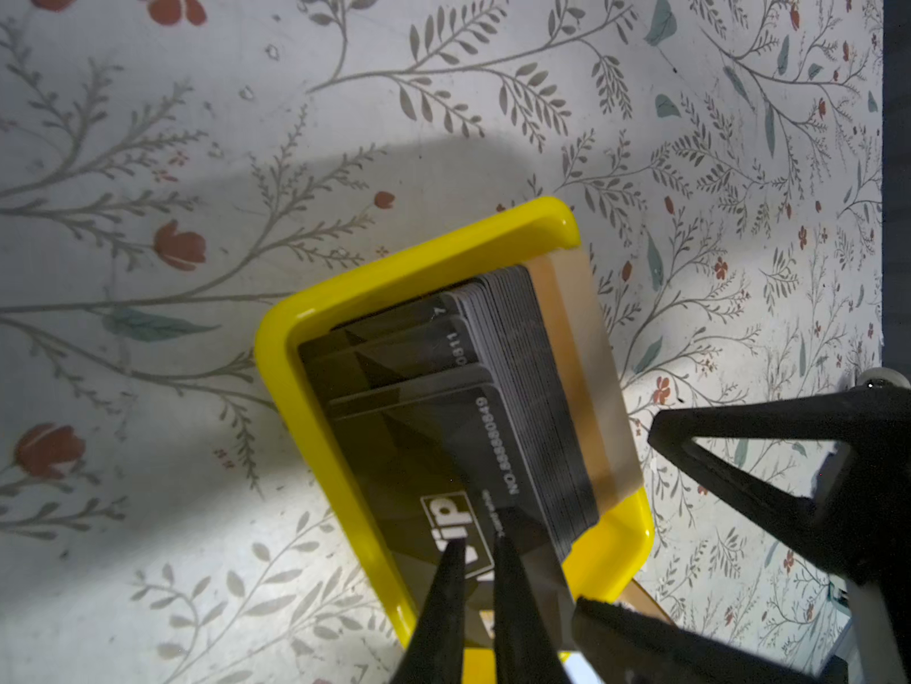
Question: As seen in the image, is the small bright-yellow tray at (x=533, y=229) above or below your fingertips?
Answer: above

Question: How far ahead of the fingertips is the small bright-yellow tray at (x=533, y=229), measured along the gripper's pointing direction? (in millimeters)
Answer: 55 millimeters

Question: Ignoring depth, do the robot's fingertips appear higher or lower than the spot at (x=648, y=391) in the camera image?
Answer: lower

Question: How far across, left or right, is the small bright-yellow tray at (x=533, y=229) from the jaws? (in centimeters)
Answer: right 1.8 centimeters

